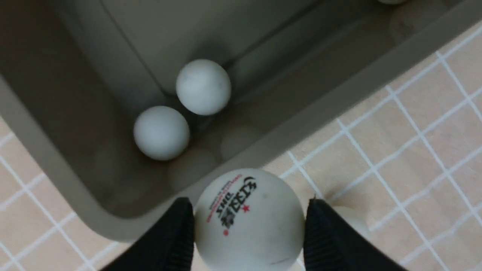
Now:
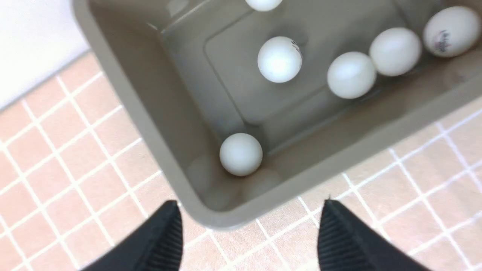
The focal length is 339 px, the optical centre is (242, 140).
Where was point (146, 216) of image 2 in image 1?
[51, 219]
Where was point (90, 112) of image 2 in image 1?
out of view
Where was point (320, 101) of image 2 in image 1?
[255, 64]
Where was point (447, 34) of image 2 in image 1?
out of view
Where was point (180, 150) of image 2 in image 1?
[71, 135]
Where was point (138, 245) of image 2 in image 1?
on the gripper
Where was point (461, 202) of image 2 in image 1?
[413, 171]
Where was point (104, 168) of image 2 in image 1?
out of view
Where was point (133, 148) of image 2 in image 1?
hidden
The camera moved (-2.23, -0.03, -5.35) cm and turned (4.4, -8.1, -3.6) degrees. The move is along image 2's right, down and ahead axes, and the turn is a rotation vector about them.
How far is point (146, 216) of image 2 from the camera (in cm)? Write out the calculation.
Match in image 1: (51, 219)
Lens distortion: small
Corrected for the turn = (51, 219) rotated by (-4.4, 8.1, 3.6) degrees = (102, 231)
Parallax in x = 102 − 146 = -44 px
Pixels from centre = 102 − 242 = -140 px
Depth = (focal length × move right − pixels from centre × move ahead) / parallax = (339 × (-2.23) − (-140) × (-5.35)) / (-44) = (-755.97 − 749) / (-44) = -1504.97 / (-44) = 34.2 cm
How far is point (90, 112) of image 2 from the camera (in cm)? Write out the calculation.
Match in image 1: out of view, so can't triangulate
Estimated depth ≈ 35.4 cm
